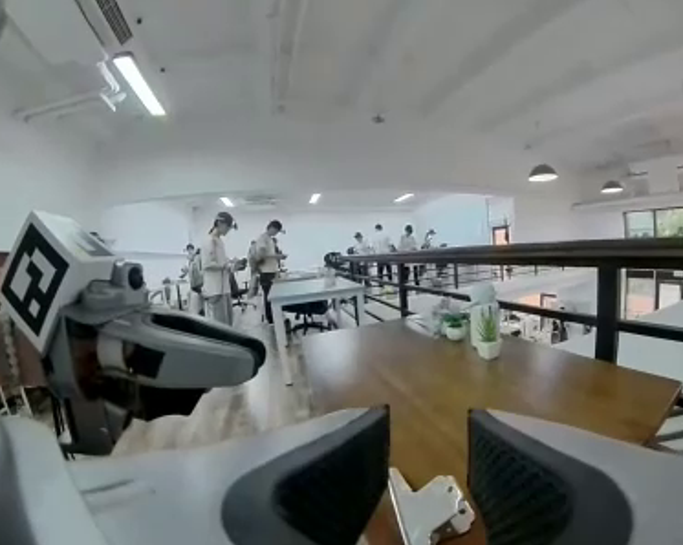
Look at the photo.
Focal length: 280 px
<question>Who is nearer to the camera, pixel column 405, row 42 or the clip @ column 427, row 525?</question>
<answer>the clip @ column 427, row 525</answer>
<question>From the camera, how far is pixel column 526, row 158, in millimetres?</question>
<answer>4330 millimetres</answer>
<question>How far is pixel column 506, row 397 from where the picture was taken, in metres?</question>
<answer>0.418 metres</answer>
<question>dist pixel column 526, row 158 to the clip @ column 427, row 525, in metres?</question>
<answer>5.916 metres</answer>
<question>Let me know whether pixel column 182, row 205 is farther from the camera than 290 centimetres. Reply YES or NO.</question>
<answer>YES</answer>
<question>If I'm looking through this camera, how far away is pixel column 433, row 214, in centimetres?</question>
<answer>501.7 centimetres</answer>
